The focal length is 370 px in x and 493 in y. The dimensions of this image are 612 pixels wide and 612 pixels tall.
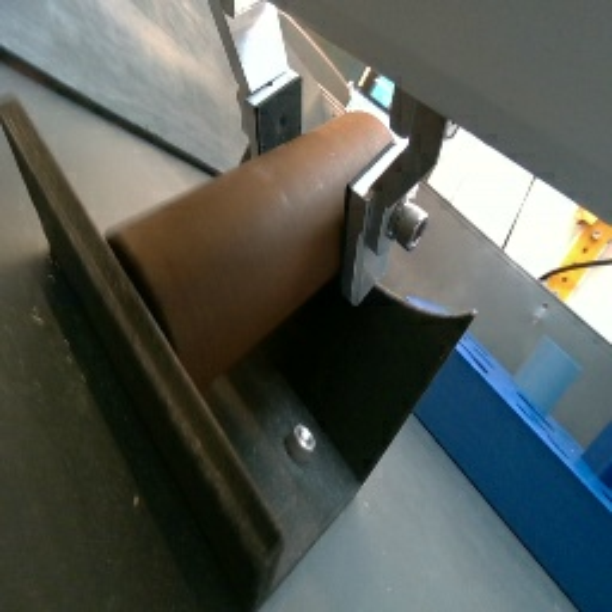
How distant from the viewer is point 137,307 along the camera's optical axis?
0.254ft

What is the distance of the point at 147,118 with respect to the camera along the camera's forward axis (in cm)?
31.1

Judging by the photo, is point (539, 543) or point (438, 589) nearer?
point (438, 589)

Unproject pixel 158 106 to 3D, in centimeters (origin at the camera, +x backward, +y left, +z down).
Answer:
(-32.4, 12.2, -13.1)

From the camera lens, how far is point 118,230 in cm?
9.0

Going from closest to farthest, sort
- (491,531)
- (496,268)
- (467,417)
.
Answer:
(491,531) → (467,417) → (496,268)

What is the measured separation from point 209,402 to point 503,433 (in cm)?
22.1

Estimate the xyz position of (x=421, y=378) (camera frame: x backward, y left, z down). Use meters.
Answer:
(-0.143, -0.047, 0.021)

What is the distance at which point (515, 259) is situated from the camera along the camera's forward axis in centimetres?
57.6

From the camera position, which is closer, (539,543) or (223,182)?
(223,182)

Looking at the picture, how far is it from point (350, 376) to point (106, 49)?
0.270 metres

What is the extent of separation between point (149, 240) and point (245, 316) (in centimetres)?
2.7

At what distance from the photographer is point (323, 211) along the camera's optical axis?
0.368ft

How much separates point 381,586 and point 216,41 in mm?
416

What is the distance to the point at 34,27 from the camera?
0.238m

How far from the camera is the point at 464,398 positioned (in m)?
0.270

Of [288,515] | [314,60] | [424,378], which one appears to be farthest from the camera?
[314,60]

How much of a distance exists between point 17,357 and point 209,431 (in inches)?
2.65

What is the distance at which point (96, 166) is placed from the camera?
215 millimetres

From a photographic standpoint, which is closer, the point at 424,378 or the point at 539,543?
the point at 424,378

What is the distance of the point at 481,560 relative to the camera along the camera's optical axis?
0.196 m

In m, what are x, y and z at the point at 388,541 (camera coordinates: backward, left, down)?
(-0.152, -0.037, 0.073)
